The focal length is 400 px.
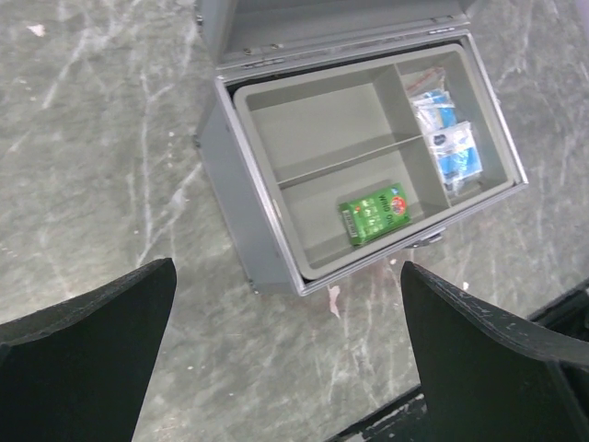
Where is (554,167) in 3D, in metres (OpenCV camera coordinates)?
(0.378, -0.078, 0.565)

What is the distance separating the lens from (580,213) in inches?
22.51

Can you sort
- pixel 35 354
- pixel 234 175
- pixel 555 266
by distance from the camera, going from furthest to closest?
pixel 555 266, pixel 234 175, pixel 35 354

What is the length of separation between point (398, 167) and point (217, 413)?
27.1cm

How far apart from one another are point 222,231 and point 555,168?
0.494 meters

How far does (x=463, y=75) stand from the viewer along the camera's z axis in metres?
0.369

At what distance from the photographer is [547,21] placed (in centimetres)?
61.3

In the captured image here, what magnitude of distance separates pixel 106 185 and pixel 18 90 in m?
0.102

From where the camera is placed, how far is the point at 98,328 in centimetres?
9.6

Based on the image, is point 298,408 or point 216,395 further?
point 298,408

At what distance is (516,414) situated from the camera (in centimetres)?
6.9

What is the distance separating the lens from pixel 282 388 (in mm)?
370

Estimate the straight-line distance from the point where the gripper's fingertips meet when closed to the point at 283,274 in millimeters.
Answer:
134

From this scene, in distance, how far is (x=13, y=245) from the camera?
310mm

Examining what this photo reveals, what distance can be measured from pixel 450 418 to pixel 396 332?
34.0 centimetres

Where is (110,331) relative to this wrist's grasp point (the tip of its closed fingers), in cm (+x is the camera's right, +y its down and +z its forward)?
(-4.4, 1.0, -4.8)

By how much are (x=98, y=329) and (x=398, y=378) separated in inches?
15.14

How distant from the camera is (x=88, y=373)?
0.301 feet

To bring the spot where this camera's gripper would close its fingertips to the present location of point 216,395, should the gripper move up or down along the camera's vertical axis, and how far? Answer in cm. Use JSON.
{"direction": "down", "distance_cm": 13.5}

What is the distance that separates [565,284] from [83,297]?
61.5 cm

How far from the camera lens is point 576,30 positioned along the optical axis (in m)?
0.640

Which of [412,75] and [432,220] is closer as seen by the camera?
[432,220]

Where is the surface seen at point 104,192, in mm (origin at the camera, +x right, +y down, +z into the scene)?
(-161, -24, 339)

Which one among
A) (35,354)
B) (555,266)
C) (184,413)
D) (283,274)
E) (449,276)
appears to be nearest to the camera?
(35,354)

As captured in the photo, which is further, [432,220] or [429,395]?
[432,220]

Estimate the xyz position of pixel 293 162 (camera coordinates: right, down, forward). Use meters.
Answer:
(-0.001, -0.047, 0.318)

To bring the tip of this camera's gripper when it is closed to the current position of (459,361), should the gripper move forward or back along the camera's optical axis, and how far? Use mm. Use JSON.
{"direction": "back", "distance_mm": 55}
